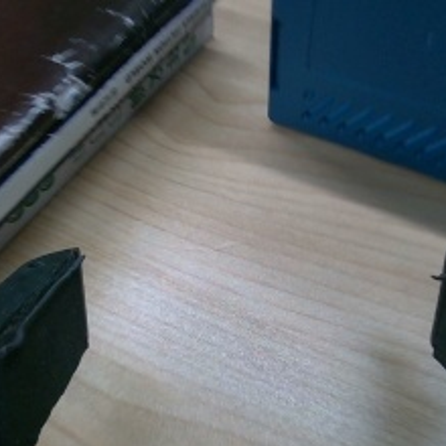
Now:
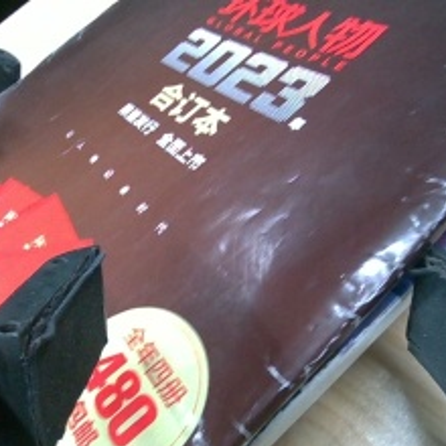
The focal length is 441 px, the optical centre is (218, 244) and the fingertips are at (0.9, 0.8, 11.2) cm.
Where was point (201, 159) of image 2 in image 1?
out of view
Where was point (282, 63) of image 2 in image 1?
out of view
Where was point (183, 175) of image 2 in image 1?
out of view
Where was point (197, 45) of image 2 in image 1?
out of view
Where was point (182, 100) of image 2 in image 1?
out of view
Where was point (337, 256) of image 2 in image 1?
out of view
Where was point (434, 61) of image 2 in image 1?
[49, 4]
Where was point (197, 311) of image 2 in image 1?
out of view
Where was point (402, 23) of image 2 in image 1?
out of view
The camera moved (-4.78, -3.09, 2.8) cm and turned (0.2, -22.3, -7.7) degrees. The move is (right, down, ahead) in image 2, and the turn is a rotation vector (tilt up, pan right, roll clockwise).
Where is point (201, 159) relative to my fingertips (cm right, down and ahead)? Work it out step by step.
Same point in image 1: out of view, so can't triangulate
Depth: about 14.1 cm
Right of the camera = (x - centre x) * depth / focal length = (201 - 218) * 14.1 / 441 = -0.5 cm
Down from the camera = (y - centre y) * depth / focal length = (159 - 244) * 14.1 / 441 = -2.7 cm
From the fingertips = (right, down, depth) - fingertips = (-0.5, -2.7, 14.1) - (0.9, 0.8, 11.2) = (-1.4, -3.5, 2.9) cm
If I closed now, would that point be between the fingertips? no
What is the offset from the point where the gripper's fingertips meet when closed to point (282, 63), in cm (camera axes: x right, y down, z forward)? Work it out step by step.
Same point in image 1: out of view, so can't triangulate
Depth: about 15.2 cm
Right of the camera = (x - centre x) * depth / focal length = (282 - 218) * 15.2 / 441 = 2.2 cm
Down from the camera = (y - centre y) * depth / focal length = (63 - 244) * 15.2 / 441 = -6.2 cm
From the fingertips = (right, down, depth) - fingertips = (2.2, -6.2, 15.2) - (0.9, 0.8, 11.2) = (1.3, -7.0, 4.0) cm
If I closed now, would that point be between the fingertips? no
